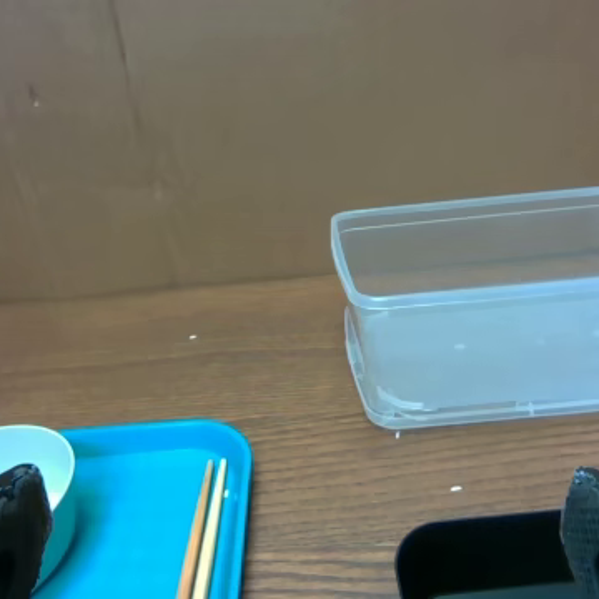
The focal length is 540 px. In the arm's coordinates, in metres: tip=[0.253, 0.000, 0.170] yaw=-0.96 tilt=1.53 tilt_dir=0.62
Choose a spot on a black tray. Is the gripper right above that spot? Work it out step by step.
Black tray: pixel (483, 558)
Where the gripper would land: below the image
Error right in the image ≈ 0.071 m
Error up in the image ≈ 0.107 m
Image right, in the arm's axes = (cos(yaw), sin(yaw)) = (cos(-0.96), sin(-0.96)) = (0.574, -0.819)
Image up, in the arm's axes = (-sin(yaw), cos(yaw)) = (0.819, 0.574)
Move = error right × image right + error up × image up = 0.071 × (0.574, -0.819) + 0.107 × (0.819, 0.574) = (0.128, 0.003) m
Goal = tip + move = (0.253, 0.000) + (0.128, 0.003) = (0.381, 0.003) m
Distance to move = √(0.128² + 0.003²) = 0.128 m
Lined up (within 0.02 m)? 0.128 ≥ 0.02, so no
